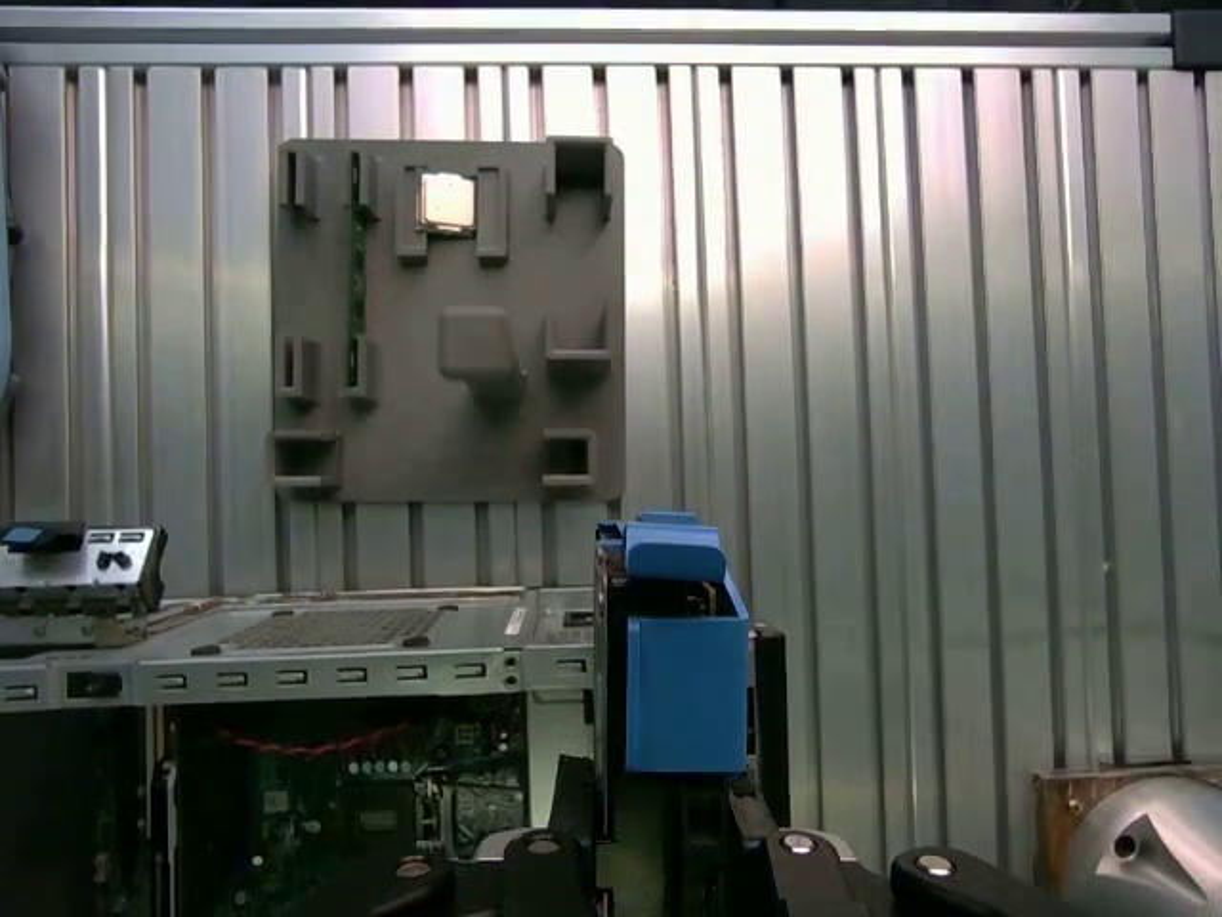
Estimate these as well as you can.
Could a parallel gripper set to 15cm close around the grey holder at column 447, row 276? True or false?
False
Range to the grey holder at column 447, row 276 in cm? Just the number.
44.6
